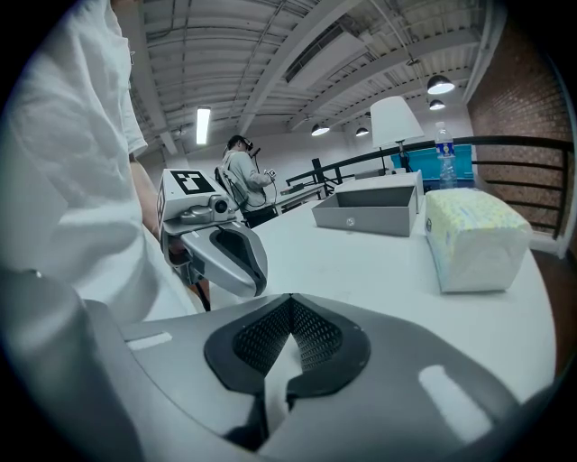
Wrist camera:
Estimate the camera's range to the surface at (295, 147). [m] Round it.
3.6 m

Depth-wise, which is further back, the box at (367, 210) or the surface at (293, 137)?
the surface at (293, 137)

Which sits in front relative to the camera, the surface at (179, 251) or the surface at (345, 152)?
the surface at (179, 251)

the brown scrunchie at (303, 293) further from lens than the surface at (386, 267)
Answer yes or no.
I don't see any brown scrunchie in this image.

